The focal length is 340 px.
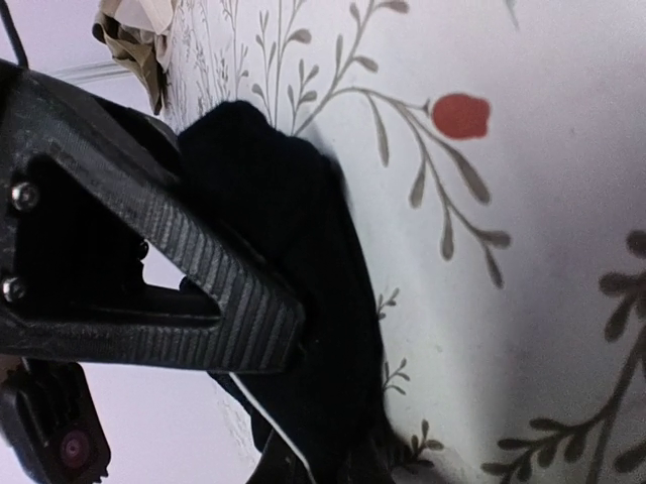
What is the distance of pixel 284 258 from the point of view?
0.223 ft

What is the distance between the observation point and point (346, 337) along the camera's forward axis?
69mm

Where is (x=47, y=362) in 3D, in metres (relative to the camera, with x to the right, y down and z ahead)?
(-0.095, 0.044, 0.089)

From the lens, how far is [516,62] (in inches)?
1.37

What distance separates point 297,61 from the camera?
8.0 centimetres

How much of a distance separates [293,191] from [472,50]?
1.65 inches

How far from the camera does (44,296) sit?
6.2 cm

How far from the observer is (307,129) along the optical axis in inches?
3.28

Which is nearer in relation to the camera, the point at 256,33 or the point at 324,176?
the point at 324,176

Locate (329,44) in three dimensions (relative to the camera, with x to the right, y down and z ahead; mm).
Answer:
(2, -42, 67)

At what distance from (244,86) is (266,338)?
0.308 ft

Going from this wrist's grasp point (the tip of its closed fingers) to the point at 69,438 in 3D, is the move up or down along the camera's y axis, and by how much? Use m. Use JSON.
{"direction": "down", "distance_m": 0.021}

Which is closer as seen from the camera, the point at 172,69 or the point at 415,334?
the point at 415,334

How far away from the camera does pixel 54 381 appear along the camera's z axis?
0.290 feet

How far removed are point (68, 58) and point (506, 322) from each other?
86.7 cm

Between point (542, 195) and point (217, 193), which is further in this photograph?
point (217, 193)

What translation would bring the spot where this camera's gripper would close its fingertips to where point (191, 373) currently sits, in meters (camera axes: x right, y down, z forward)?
(-0.227, 0.188, 0.451)

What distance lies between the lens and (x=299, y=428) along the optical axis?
0.065 meters

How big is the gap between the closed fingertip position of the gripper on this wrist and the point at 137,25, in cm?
35.4

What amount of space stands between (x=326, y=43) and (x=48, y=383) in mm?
135

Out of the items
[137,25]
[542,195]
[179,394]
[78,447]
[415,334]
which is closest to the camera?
[542,195]

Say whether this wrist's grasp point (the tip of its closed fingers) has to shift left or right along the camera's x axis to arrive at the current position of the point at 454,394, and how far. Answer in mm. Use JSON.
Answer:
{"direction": "right", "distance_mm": 25}

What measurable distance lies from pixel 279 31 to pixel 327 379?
0.296 feet

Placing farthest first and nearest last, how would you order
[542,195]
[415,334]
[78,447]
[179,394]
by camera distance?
1. [179,394]
2. [78,447]
3. [415,334]
4. [542,195]

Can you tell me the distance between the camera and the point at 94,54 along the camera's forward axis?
1.890ft

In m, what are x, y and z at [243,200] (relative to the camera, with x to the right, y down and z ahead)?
(-0.015, -0.007, 0.066)

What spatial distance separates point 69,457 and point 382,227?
13.3 centimetres
